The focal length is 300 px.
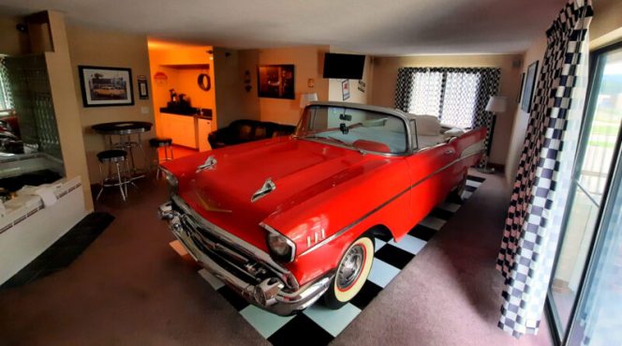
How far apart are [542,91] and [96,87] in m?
5.60

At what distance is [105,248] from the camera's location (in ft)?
9.75

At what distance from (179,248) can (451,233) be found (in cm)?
292

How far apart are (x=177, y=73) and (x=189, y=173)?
284 inches

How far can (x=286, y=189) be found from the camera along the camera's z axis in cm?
201

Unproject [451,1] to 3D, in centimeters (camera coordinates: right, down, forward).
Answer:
(117, -144, 253)

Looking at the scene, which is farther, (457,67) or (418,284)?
(457,67)

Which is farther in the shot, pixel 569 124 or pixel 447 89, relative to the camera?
pixel 447 89

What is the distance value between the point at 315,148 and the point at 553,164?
1781 millimetres

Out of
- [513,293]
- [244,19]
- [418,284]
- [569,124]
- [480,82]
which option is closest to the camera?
[569,124]

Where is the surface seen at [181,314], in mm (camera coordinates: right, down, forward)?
(-917, 999, 2131)

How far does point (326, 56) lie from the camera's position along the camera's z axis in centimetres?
567

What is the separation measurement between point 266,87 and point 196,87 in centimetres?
233

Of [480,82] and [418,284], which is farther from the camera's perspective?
[480,82]

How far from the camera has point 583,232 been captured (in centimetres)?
220

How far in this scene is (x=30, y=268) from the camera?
2.63 meters

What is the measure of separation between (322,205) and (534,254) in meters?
1.32

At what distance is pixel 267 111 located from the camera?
7.11 meters

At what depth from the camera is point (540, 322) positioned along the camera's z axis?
216 cm

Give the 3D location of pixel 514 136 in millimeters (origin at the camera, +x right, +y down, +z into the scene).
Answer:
(3494, -627, 5172)

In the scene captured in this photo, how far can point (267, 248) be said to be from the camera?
170 centimetres

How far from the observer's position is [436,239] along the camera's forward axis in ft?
10.7

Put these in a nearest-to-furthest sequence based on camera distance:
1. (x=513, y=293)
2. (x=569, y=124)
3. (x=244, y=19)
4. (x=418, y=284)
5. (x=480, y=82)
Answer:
(x=569, y=124) → (x=513, y=293) → (x=418, y=284) → (x=244, y=19) → (x=480, y=82)
